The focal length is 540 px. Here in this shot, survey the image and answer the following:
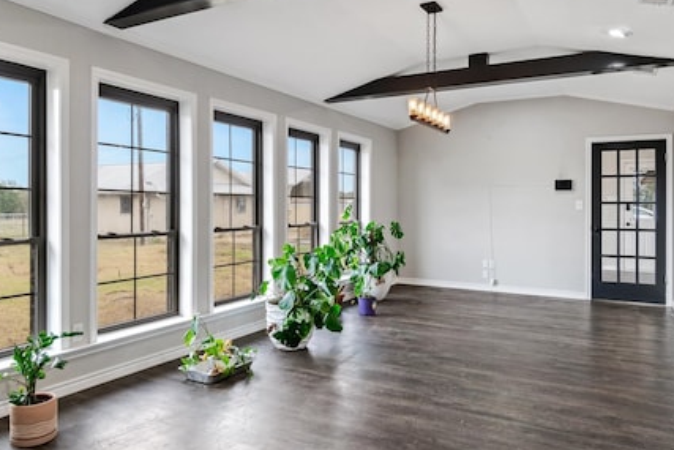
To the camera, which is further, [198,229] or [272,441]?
[198,229]

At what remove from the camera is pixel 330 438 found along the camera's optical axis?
3112mm

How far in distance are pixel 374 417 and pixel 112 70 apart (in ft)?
10.2

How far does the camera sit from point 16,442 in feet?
9.70

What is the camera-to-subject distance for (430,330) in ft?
18.8

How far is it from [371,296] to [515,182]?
298 centimetres

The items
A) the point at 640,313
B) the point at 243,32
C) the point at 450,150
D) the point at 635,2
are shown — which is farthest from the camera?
the point at 450,150

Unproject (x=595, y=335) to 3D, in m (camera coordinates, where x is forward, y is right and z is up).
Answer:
(5.54, 2.63, -1.12)

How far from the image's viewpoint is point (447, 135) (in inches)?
331

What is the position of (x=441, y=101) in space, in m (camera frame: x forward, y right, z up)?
(7.74, 1.50, 1.78)

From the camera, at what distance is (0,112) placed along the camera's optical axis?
346cm

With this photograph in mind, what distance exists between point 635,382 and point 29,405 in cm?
411

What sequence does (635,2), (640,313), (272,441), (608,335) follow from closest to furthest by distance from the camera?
(272,441), (635,2), (608,335), (640,313)

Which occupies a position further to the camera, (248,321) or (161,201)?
(248,321)

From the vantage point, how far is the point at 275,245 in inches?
233

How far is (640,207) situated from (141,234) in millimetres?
6294

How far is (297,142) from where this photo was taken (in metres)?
6.55

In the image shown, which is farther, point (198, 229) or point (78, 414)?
point (198, 229)

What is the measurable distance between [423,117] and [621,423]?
313 centimetres

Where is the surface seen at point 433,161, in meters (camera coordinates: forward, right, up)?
(8.55, 1.53, 1.01)

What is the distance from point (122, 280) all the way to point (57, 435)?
4.64ft

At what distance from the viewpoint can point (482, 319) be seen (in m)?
6.23

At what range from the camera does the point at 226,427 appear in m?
3.24
